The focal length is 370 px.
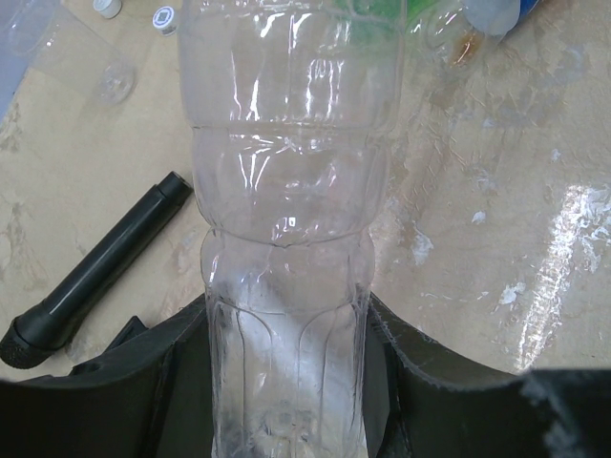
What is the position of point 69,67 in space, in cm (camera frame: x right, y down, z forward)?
(-24.7, -16.8, 37.5)

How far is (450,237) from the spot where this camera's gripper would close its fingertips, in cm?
17.4

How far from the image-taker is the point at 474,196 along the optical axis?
28.1 cm

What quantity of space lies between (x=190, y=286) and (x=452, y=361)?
299 mm

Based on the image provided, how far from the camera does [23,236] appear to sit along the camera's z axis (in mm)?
425

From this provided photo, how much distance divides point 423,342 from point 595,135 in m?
0.27

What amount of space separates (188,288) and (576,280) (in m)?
0.31

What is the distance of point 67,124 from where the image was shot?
44.5 centimetres

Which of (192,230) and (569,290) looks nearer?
(569,290)

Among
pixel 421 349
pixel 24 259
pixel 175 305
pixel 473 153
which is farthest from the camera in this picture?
pixel 24 259

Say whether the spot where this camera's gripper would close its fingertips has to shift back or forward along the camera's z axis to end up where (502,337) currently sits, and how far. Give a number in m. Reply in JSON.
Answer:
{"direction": "forward", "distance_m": 0.105}

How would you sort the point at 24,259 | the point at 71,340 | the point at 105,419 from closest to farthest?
1. the point at 105,419
2. the point at 71,340
3. the point at 24,259

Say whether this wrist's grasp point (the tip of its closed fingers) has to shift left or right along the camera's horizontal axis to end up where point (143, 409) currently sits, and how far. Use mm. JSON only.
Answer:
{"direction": "left", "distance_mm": 25}

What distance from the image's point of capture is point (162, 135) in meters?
0.39

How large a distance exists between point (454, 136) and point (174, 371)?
10.89 inches

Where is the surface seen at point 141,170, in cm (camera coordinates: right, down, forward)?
(-17.9, -6.5, 39.1)

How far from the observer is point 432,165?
296mm

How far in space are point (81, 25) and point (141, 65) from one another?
0.227 ft

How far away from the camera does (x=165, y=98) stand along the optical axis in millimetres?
403

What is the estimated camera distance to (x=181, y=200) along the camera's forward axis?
353 millimetres

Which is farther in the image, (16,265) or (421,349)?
(16,265)

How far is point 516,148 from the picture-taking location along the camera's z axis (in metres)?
0.28

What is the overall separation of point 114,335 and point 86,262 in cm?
7.4

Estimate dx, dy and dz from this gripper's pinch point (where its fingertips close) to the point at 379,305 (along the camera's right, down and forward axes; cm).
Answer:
(2.9, -0.1, -3.2)

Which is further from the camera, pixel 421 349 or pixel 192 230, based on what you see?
pixel 192 230

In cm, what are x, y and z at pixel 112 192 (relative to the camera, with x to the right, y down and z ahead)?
(-21.4, -4.3, 39.7)

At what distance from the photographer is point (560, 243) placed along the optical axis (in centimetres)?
25.6
